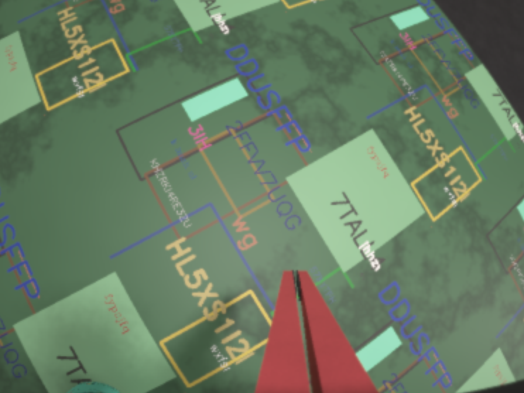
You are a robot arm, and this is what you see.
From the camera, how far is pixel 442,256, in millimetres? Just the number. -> 304
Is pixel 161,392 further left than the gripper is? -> yes
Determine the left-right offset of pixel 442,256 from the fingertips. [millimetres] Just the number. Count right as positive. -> 137
